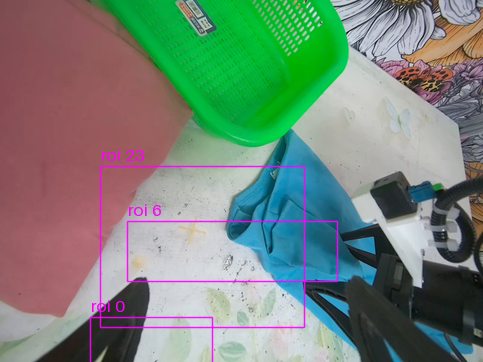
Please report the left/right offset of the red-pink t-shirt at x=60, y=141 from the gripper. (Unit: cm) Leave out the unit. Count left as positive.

+14.4

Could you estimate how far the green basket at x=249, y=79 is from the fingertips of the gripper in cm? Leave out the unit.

29.3

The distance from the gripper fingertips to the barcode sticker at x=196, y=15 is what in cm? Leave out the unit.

34.1

